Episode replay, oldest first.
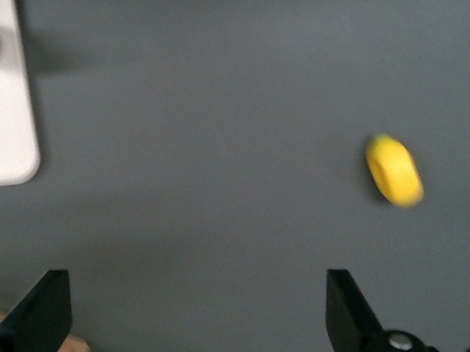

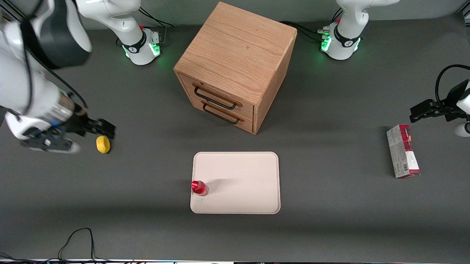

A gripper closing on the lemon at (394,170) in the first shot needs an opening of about 53mm.
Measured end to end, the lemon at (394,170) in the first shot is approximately 89mm.
